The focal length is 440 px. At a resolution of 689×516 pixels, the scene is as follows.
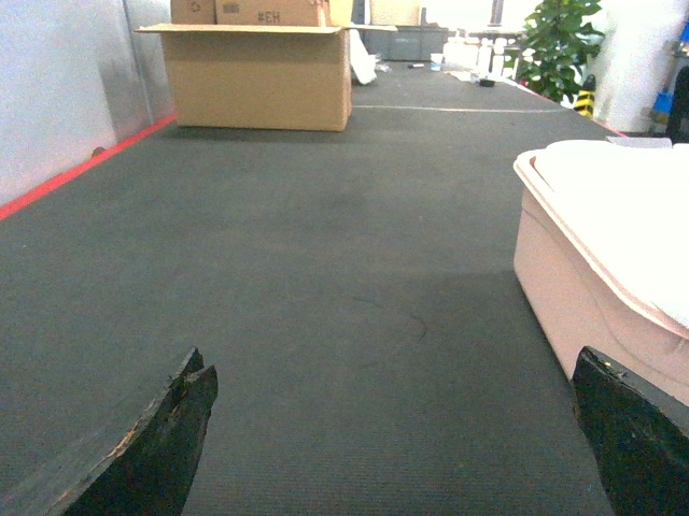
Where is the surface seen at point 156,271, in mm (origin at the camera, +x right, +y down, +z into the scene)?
(-245, 4, 547)

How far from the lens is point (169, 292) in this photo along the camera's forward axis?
0.506 m

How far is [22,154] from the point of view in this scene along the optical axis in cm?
79.0

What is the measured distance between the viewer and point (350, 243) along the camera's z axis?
0.617 metres

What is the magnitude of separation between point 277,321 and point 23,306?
285 millimetres

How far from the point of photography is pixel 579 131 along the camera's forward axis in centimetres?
121.1

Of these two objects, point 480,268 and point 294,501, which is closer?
point 294,501

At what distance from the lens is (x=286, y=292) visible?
1.666ft

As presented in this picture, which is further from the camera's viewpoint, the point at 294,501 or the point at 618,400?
the point at 294,501

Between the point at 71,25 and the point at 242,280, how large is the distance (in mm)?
784

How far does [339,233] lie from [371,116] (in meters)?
0.816

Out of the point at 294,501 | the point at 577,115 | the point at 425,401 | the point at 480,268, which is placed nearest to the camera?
the point at 294,501

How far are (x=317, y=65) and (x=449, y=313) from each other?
82.8 centimetres

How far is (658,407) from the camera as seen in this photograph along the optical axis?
0.247 ft

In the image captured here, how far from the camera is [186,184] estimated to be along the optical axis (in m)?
0.815

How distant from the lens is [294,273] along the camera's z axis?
1.786ft

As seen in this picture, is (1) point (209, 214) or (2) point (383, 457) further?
(1) point (209, 214)

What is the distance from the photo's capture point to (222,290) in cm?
51.2

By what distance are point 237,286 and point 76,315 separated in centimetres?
17.0

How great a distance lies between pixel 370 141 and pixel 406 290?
664mm

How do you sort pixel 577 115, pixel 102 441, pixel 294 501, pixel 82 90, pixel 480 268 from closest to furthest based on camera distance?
pixel 102 441
pixel 294 501
pixel 480 268
pixel 82 90
pixel 577 115

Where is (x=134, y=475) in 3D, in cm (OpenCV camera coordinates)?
(-3.5, 3.4, 7.0)

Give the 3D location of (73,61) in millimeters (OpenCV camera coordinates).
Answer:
(-583, -434, 911)
